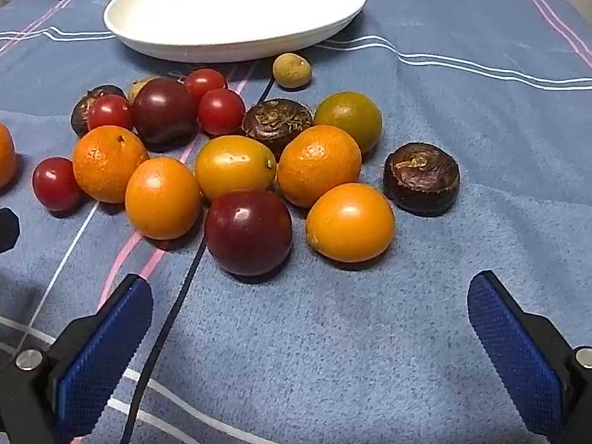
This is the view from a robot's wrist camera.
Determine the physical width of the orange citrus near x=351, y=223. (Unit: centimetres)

3.9 cm.

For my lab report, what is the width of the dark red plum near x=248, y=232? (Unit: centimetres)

3.7 cm.

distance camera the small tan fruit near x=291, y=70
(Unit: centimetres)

27.3 cm.

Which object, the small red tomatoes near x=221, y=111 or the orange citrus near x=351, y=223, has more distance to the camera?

The small red tomatoes.

